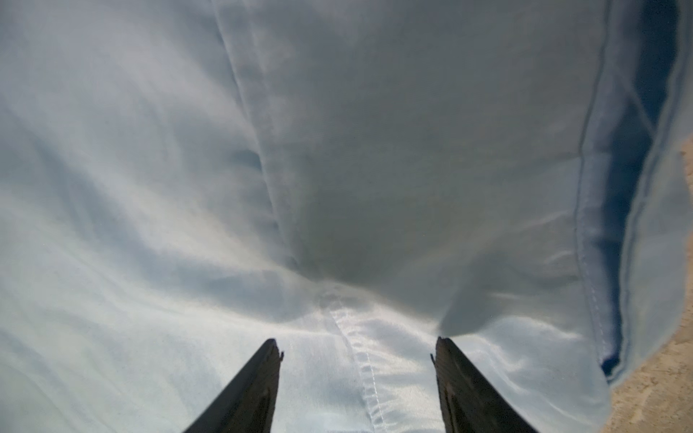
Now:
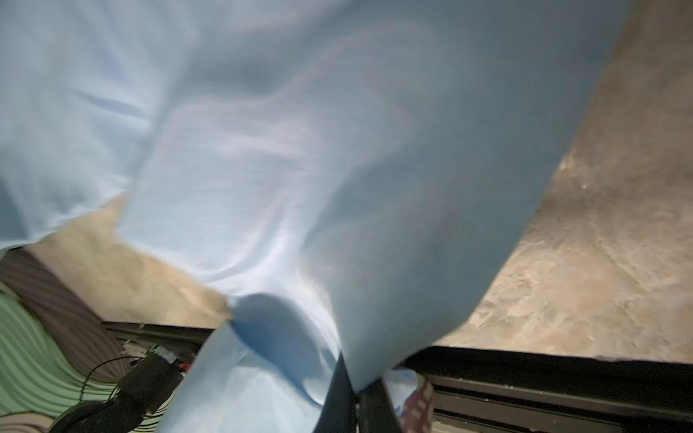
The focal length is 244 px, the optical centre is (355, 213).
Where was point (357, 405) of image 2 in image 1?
on the gripper
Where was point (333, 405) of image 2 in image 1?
on the gripper
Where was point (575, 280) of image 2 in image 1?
out of view
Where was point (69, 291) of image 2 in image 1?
out of view
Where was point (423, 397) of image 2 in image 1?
out of view
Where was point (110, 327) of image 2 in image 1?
out of view
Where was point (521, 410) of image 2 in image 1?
out of view
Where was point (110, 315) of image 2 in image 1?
out of view
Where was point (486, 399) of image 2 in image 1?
out of view
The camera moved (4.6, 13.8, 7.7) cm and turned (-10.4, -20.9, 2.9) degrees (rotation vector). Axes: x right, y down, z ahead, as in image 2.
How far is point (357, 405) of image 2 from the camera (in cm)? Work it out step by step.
In image 1: it moves with the camera, so can't triangulate
Depth by eye: about 6.8 cm
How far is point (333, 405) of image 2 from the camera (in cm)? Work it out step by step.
In image 1: it moves with the camera, so can't triangulate
Depth by eye: about 6.7 cm
